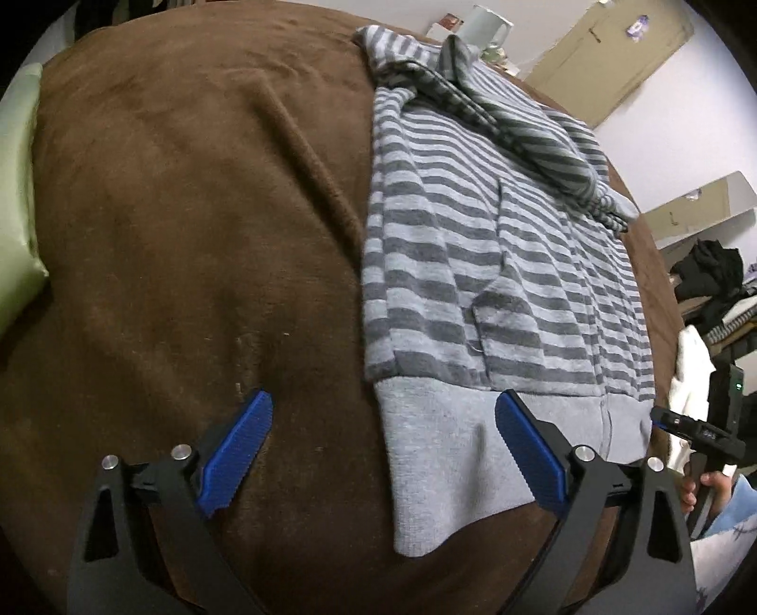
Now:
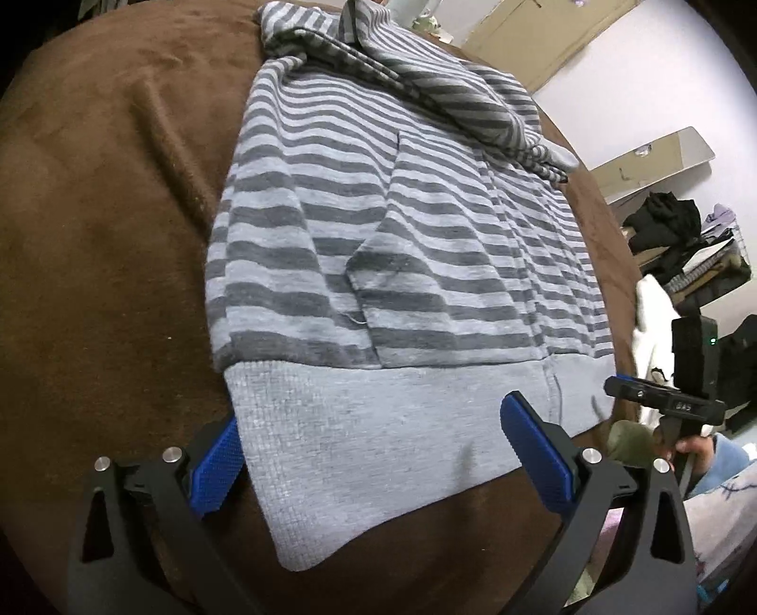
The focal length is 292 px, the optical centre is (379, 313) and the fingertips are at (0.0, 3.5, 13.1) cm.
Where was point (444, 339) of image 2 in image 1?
[538, 371]
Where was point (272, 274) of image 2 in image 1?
[423, 303]
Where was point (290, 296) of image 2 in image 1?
[437, 324]
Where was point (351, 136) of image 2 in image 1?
[466, 180]
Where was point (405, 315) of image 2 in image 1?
[512, 348]
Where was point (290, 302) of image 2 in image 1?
[437, 329]
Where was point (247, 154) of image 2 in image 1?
[393, 186]
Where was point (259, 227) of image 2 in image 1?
[412, 259]
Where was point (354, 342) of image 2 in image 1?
[474, 367]
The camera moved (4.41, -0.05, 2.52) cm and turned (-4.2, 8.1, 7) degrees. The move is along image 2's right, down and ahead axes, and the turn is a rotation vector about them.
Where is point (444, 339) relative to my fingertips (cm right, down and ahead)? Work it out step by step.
Match in image 1: (538, 371)
Lens distortion: too large to triangulate
Depth by eye ~ 15.0 cm
Right of the camera = (x - centre x) * depth / focal length = (444 - 379) * 15.0 / 292 = 3.3 cm
Down from the camera = (y - centre y) * depth / focal length = (339 - 313) * 15.0 / 292 = 1.3 cm
From the fingertips = (right, down, depth) - fingertips = (3.3, 1.3, 15.0) - (0.0, 3.5, 13.1) = (3.3, -2.2, 1.9) cm
If I closed now, would that point be between the fingertips? no
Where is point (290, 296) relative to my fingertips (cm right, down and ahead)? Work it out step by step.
Match in image 1: (437, 324)
Lens distortion: small
With the camera's turn undone = (437, 324) rotated by (4.2, -8.1, -7) degrees = (395, 298)
Parallax in x = 395 - 290 = 105 px
Pixels from centre = 395 - 379 = 16 px
Depth = (focal length * move right - pixels from centre * move ahead) / parallax = (292 * 4.41 - 16 * 2.52) / 105 = (1287.72 - 40.32) / 105 = 1247.4 / 105 = 11.9 cm
Right of the camera ~ -3.8 cm
Down from the camera ~ -0.7 cm
From the fingertips = (right, down, depth) - fingertips = (-3.8, -0.7, 11.9) - (0.0, 3.5, 13.1) = (-3.8, -4.2, -1.2) cm
If I closed now, would that point be between the fingertips? no
